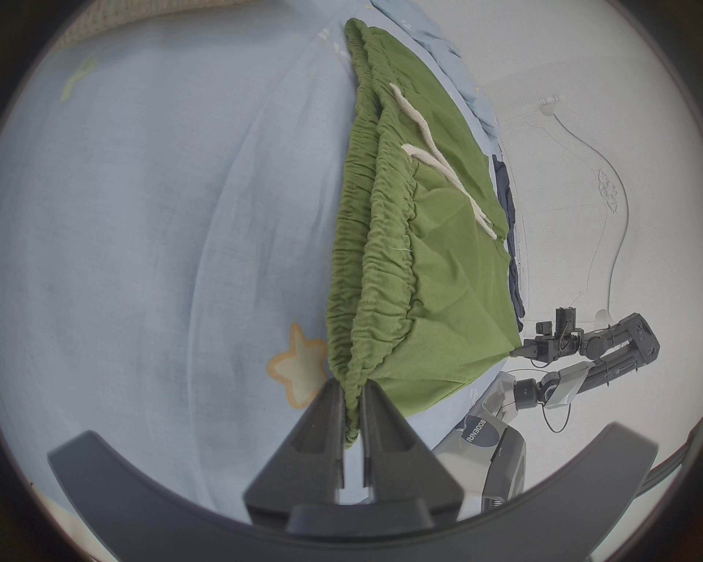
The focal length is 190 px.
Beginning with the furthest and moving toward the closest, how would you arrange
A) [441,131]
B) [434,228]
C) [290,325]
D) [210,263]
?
[441,131]
[434,228]
[290,325]
[210,263]

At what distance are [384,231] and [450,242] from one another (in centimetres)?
7.3

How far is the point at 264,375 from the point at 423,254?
0.102 m

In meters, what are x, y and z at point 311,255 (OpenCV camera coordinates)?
(-0.020, -0.013, 0.092)

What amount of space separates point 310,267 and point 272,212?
32 mm

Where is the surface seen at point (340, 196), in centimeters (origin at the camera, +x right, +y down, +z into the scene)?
(-0.7, -4.9, 10.5)

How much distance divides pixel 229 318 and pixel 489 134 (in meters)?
1.089

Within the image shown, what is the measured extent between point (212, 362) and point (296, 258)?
0.058m

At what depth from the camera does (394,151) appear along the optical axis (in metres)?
0.095

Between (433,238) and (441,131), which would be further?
(441,131)

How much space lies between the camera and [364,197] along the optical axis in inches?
3.79

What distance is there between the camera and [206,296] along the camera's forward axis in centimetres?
6.3

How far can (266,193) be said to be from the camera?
78 mm

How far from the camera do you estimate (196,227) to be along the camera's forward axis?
0.198 ft

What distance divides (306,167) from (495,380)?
59.2cm

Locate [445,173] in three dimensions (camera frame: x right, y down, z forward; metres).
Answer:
(0.077, -0.089, 0.134)

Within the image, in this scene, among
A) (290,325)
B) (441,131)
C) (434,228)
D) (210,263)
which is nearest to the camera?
(210,263)

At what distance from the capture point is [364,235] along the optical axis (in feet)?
0.308

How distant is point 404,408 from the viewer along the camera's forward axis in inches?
4.66

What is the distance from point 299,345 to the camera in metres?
0.087

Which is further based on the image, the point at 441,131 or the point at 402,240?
the point at 441,131

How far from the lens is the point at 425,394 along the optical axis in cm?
13.3

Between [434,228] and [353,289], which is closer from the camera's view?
[353,289]
